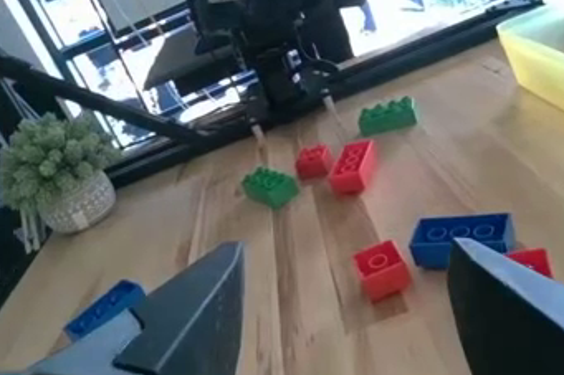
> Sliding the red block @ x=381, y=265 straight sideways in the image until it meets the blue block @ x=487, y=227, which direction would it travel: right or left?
right
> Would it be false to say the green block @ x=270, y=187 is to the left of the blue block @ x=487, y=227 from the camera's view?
no
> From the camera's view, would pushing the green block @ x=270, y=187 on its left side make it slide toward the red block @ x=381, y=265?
yes
